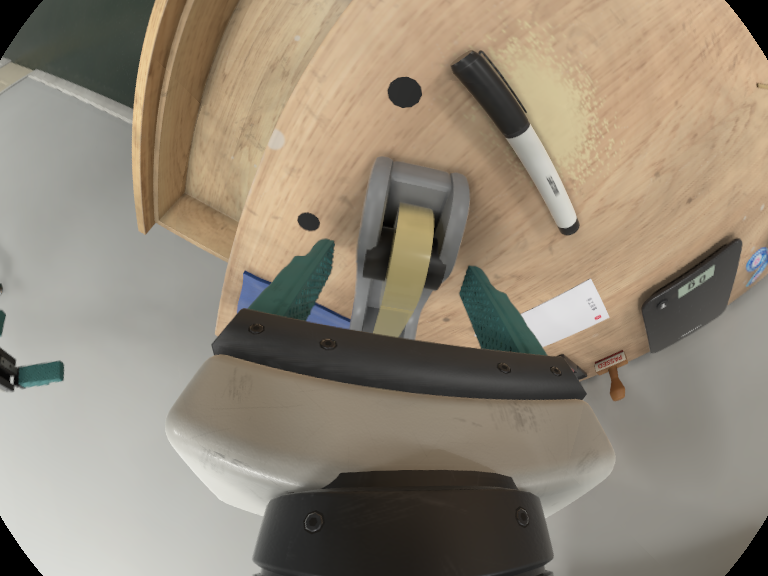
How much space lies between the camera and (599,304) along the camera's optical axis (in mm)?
232

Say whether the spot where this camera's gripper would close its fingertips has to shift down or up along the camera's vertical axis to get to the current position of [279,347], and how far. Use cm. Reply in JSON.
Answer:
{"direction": "down", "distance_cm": 2.9}

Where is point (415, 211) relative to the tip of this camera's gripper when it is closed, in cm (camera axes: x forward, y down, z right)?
(-4.3, -2.8, 0.6)

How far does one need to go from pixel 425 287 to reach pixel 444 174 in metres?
0.07

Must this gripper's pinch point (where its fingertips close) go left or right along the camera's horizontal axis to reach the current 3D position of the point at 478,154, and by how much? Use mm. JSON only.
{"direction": "right", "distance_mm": 46}

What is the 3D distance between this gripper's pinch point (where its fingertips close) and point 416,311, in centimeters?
5.2

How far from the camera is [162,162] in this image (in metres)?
0.24

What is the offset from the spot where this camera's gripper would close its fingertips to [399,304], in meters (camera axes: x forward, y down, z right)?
(-0.038, 0.023, -0.002)

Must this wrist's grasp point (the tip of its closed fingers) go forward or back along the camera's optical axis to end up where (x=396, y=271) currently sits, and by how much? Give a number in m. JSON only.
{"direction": "back", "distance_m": 0.051}

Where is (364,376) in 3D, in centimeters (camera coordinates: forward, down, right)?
(6.1, 2.1, -0.5)

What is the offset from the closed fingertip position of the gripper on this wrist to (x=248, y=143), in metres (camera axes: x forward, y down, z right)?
(0.112, -0.183, -0.195)

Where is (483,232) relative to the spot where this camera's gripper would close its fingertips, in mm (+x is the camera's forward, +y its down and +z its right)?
(3, -27, 63)

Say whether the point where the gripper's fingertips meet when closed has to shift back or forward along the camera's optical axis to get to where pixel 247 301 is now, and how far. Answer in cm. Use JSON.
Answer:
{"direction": "forward", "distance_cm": 11.1}

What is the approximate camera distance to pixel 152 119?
7.05 inches

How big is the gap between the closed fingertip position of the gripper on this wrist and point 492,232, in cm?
7.5

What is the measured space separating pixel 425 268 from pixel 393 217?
47mm

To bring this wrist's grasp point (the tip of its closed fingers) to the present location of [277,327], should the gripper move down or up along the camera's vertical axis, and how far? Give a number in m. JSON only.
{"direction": "down", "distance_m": 0.025}

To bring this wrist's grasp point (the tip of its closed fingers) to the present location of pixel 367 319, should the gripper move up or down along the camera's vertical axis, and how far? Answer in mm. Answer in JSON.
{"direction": "down", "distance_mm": 41}

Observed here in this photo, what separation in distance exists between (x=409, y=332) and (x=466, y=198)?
0.414ft

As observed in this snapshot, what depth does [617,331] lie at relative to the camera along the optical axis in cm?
27.1
